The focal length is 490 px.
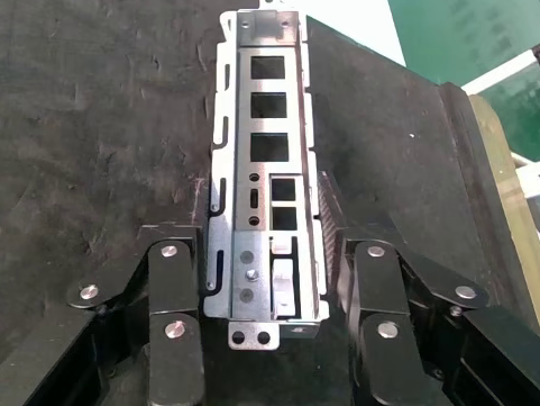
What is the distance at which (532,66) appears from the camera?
96.8 cm

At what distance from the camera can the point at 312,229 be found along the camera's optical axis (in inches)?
5.97

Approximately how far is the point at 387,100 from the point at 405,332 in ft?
0.703

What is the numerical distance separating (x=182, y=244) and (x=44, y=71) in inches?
3.08

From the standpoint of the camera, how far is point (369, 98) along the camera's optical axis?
277mm

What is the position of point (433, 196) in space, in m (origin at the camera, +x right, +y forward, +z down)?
(0.092, 0.284, -0.004)

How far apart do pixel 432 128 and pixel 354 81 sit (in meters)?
0.072

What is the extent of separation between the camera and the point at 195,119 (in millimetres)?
185

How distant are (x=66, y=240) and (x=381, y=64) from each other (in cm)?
22.5

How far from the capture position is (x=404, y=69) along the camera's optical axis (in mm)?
317

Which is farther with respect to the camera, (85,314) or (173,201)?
(173,201)

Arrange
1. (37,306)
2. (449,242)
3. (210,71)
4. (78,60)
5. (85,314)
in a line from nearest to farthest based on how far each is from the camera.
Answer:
1. (85,314)
2. (37,306)
3. (78,60)
4. (210,71)
5. (449,242)

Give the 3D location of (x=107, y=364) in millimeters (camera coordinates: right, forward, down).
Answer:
(-35, 103, 35)

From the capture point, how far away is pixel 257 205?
0.514 feet

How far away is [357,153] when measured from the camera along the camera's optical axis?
0.250 metres

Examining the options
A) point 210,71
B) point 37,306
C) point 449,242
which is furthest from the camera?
point 449,242

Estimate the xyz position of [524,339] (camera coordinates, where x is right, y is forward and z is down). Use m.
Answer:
(0.048, 0.096, 0.026)

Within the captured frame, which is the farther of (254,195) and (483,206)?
(483,206)

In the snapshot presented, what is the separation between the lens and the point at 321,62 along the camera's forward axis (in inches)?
10.07

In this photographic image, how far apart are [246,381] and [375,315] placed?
0.079 metres

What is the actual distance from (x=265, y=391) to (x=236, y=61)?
0.116m

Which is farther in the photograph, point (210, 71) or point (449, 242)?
point (449, 242)

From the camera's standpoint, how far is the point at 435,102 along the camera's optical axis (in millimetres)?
328
